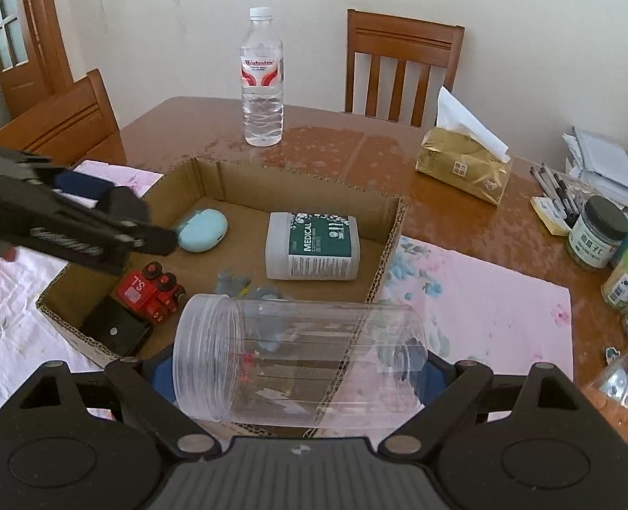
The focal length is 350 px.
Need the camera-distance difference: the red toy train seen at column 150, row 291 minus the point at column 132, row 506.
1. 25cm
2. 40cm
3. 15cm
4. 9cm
1

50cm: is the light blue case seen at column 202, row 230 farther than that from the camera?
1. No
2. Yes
1

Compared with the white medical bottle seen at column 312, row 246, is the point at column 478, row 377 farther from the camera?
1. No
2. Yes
1

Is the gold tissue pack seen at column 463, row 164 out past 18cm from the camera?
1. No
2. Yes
2

